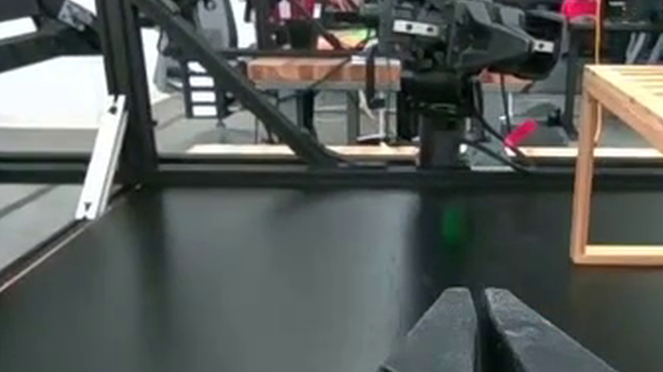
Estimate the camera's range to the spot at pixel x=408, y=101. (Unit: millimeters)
Approximately 745 millimeters.
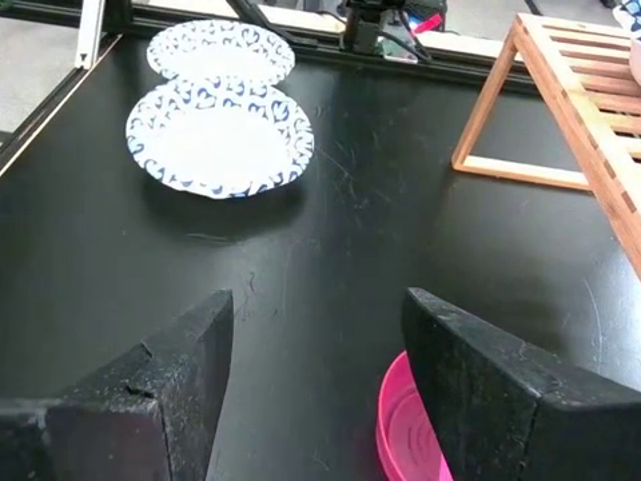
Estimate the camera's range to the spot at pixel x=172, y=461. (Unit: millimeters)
Approximately 63 millimeters.
